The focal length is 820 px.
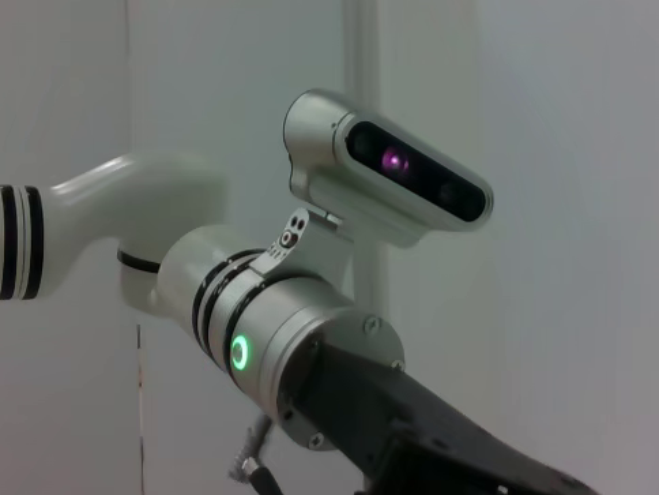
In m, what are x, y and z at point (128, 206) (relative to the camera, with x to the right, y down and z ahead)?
(-0.106, -0.022, 0.437)

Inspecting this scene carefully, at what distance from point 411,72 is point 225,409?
49.1 cm

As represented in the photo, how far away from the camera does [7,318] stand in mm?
1038

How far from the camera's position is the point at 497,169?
0.81 m

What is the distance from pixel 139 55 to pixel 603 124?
0.61 m

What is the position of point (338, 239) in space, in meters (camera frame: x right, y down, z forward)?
(0.004, -0.004, 0.365)

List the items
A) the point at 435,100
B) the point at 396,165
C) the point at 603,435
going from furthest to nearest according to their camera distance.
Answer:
the point at 435,100
the point at 603,435
the point at 396,165

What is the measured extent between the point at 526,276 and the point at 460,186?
451mm

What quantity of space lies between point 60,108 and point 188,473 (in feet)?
1.61

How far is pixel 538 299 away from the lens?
76.5 centimetres

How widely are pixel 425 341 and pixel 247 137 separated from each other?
343 mm

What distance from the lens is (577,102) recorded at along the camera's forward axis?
2.233ft

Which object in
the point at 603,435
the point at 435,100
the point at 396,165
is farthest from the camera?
the point at 435,100

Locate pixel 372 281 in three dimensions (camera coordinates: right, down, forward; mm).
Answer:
(59, 47, 1135)

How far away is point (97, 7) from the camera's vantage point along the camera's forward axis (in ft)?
3.34

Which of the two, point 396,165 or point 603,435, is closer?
point 396,165

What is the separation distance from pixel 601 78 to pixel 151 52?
59.0 centimetres

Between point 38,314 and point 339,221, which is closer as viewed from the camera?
point 339,221

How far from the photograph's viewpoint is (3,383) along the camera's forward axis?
1.05 metres

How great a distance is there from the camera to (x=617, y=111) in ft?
2.08

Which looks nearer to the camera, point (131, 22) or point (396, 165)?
point (396, 165)

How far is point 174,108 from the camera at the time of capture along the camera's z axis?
3.410ft

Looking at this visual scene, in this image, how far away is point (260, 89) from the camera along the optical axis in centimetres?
105.4
